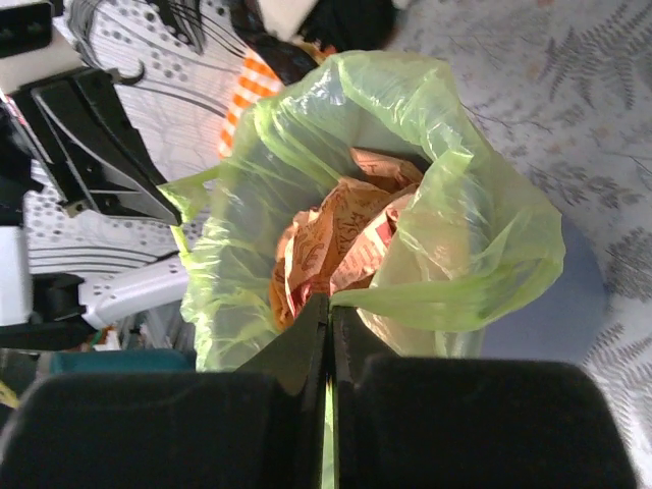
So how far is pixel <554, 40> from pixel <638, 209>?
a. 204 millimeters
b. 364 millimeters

a

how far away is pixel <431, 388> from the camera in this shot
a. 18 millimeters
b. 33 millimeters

b

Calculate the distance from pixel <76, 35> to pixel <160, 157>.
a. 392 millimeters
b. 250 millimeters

b

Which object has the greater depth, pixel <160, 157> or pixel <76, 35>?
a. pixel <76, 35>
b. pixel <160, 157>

b

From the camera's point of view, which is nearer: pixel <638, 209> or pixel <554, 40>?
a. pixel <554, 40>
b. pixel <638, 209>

b

